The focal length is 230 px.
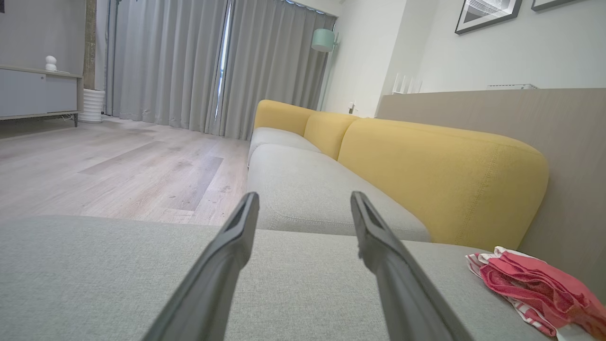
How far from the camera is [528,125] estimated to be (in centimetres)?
83.3

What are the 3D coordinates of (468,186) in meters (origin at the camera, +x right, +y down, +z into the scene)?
(0.512, 0.018, 0.703)

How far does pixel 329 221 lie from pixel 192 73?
3399mm

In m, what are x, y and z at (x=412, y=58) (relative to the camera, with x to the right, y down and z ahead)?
(0.874, -0.974, 1.815)

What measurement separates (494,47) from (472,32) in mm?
233

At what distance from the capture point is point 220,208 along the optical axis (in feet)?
4.15

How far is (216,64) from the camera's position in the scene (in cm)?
320.1

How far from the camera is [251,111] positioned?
3468 mm

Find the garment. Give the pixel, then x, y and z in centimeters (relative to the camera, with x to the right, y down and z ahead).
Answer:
(535, 288), at (35.4, 16.5, 33.2)

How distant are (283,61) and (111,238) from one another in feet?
11.64

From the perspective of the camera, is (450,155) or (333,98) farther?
(333,98)

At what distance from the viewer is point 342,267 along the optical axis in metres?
0.36

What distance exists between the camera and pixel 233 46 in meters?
3.18

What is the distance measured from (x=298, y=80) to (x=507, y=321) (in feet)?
11.89

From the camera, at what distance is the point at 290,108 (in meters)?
2.77

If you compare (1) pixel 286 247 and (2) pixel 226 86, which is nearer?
(1) pixel 286 247

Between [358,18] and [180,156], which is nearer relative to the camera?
[180,156]

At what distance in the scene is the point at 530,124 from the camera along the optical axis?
0.83 m
